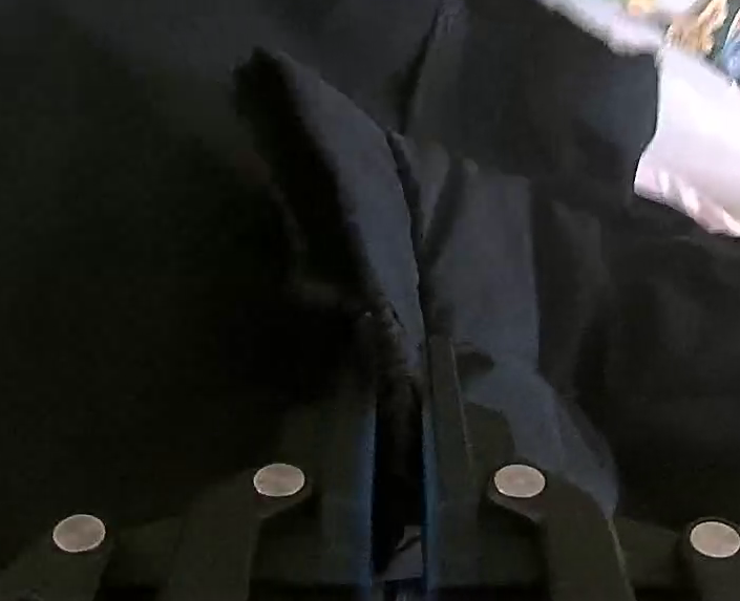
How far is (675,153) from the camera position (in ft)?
1.628

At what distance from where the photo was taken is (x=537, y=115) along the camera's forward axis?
285 millimetres

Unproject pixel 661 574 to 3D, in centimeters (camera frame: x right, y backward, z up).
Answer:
(3.5, -6.9, -3.5)

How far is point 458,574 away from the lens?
0.232 ft

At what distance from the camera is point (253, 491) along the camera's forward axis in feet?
0.261

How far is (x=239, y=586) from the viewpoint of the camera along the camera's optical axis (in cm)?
6.5

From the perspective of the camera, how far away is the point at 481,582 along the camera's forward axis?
0.229 feet

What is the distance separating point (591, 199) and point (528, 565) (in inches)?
9.24

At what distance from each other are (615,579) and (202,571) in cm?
4.5

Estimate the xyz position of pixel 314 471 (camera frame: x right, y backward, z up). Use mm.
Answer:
(-8, -85, -23)

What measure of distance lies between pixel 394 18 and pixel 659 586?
0.787ft

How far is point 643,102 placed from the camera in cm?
31.4

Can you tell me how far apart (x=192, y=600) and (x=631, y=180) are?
306mm

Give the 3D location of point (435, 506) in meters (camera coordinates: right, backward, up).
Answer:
(0.008, -0.080, -0.027)

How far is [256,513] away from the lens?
7.6 centimetres

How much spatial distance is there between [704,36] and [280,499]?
48.1 cm

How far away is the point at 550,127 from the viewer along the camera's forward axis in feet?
0.936

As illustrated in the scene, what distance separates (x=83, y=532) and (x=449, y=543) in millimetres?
45
